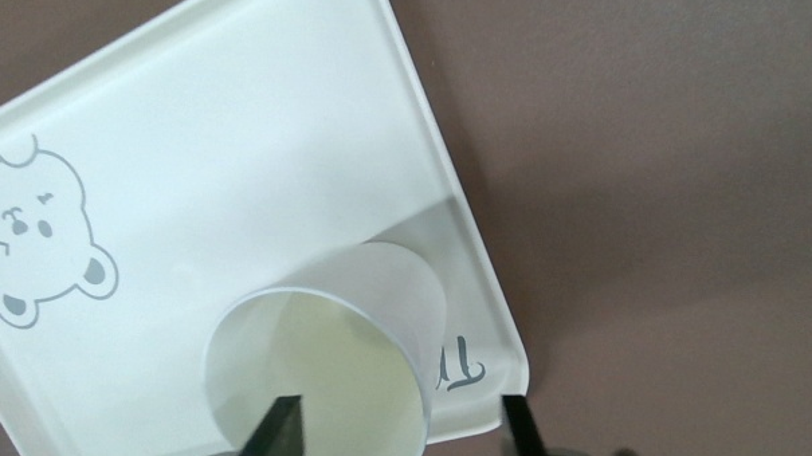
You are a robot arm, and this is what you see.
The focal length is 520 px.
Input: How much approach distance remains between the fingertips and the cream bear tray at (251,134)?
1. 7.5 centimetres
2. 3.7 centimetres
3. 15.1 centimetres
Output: 1
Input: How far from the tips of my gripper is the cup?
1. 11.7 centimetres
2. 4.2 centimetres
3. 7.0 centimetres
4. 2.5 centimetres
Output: 3
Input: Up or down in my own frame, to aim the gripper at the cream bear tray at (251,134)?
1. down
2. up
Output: 2
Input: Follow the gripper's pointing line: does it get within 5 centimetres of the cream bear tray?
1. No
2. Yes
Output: 1
